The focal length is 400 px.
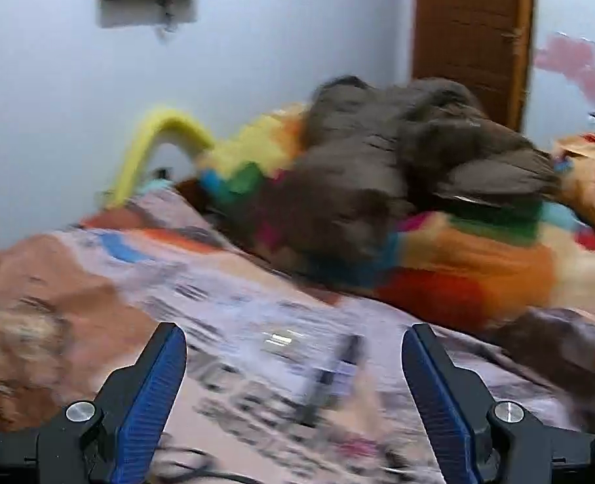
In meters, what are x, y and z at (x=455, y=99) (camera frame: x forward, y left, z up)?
(0.680, -0.296, 0.264)

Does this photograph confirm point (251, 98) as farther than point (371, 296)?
Yes

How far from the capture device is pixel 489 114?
246.2 centimetres

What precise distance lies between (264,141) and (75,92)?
733mm

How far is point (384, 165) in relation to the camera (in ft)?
1.83

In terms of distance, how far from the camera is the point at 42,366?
412 millimetres

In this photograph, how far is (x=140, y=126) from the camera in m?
1.37

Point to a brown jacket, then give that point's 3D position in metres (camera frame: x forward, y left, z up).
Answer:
[407, 152], at (0.616, -0.176, 0.142)

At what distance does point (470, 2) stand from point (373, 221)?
8.314 feet

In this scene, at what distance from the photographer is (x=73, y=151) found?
46.84 inches

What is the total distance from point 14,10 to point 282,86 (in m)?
1.30

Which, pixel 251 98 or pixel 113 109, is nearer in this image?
pixel 113 109

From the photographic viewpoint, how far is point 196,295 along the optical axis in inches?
21.80

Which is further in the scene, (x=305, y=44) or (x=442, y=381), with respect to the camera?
(x=305, y=44)

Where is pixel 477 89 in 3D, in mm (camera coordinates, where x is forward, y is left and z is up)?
(2448, -1245, 1041)

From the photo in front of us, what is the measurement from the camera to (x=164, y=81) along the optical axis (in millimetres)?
1378

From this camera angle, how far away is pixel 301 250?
1.997ft

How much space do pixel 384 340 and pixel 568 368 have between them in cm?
25.7
